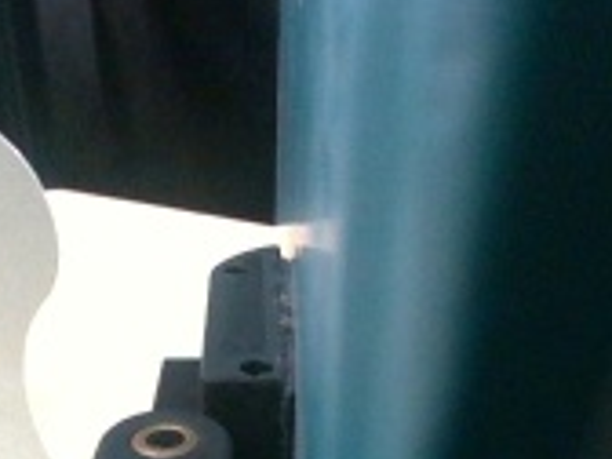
[request] Is pixel (12, 176) or is pixel (92, 5) the farther one from the camera?
[reply] pixel (92, 5)
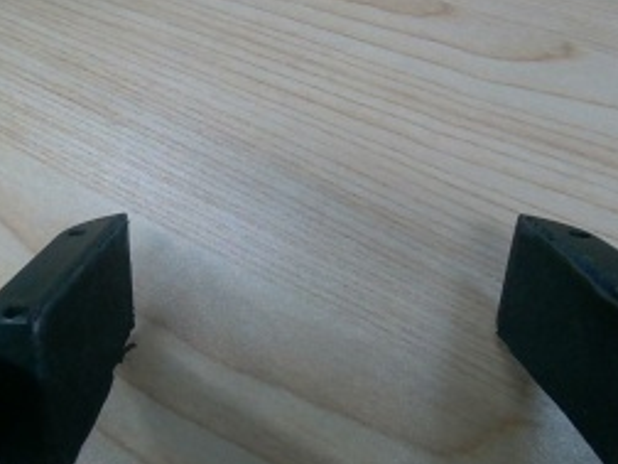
[request] Is pixel (533, 249) or is pixel (204, 209) the farther one from the camera?
[reply] pixel (204, 209)
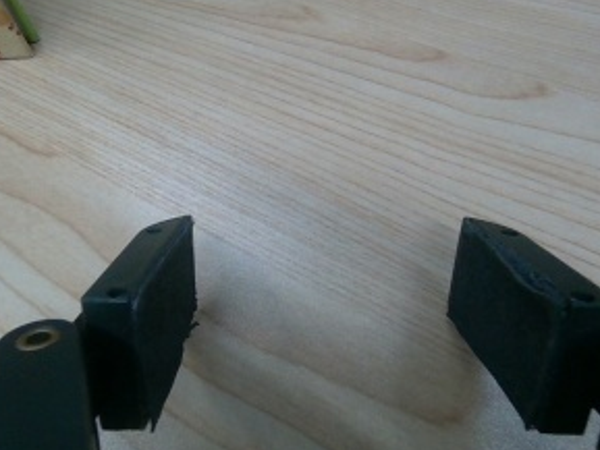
[request] Is pixel (391, 59) or is pixel (507, 403) the farther one from the camera?
[reply] pixel (391, 59)
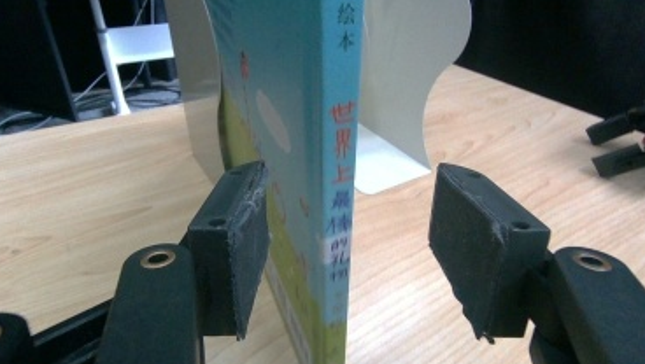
[request] Is pixel (28, 123) or is pixel (134, 265) the farther one from the camera?
[reply] pixel (28, 123)
